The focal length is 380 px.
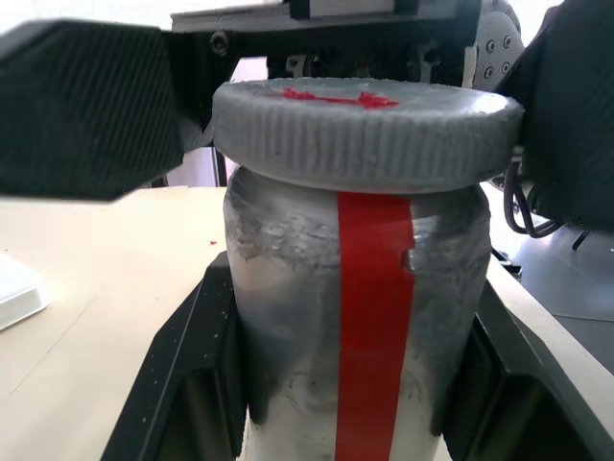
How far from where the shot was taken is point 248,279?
6.0 centimetres

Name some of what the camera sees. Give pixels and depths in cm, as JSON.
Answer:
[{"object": "jar", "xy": [354, 337], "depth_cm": 5.6}]

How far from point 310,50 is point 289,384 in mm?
71

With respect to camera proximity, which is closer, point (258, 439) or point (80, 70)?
point (80, 70)

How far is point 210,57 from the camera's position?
8.0cm

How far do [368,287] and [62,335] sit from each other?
1.096ft

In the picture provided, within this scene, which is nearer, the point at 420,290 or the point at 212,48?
the point at 420,290

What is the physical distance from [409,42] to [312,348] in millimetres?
65

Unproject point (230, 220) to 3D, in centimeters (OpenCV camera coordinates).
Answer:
(-1.2, -0.2, 6.2)

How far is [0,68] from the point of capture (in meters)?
0.04

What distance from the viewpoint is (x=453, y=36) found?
7.7 centimetres

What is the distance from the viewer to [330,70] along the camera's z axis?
9.2 cm

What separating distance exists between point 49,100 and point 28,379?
0.960 ft

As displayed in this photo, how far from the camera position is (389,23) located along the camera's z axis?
77mm

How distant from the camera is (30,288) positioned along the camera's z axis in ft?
1.11

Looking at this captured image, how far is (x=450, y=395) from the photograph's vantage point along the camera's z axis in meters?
0.07

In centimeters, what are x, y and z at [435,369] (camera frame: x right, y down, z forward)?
(2.1, 2.2, 6.1)

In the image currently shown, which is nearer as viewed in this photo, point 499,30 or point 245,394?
point 245,394
